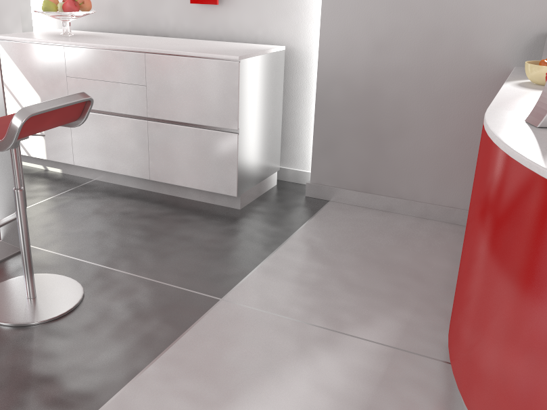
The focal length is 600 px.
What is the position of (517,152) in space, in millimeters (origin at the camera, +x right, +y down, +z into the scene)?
(604, -131, 1517)

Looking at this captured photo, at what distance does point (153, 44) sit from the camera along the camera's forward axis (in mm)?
3533

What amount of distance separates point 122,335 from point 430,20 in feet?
7.21

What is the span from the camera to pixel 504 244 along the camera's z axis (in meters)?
1.58

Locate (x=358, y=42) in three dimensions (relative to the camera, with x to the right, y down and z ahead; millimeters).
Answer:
(468, -898, 3332)

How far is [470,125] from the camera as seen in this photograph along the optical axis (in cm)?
323

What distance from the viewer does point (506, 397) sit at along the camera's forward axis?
1.57 metres

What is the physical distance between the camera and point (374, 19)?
326 centimetres

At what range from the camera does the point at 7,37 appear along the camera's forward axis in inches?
148

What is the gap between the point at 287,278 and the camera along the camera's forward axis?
2.71 m

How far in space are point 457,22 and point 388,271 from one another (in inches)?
52.2

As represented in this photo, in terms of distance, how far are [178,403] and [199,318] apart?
508 millimetres

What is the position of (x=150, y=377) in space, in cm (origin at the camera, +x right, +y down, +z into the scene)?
(-42, 58, 200)

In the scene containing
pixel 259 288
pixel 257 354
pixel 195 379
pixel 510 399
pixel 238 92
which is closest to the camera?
pixel 510 399

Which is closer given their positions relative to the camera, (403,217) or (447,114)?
(447,114)

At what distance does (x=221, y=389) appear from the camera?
197 cm

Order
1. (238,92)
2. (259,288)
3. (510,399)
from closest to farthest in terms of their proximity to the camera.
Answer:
(510,399)
(259,288)
(238,92)

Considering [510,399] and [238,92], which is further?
[238,92]

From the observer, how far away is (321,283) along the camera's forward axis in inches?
106

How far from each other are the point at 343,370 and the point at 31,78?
2.83 meters

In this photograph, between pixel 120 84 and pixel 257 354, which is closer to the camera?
pixel 257 354

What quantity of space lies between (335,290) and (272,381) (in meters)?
0.71

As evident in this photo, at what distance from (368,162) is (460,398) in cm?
177
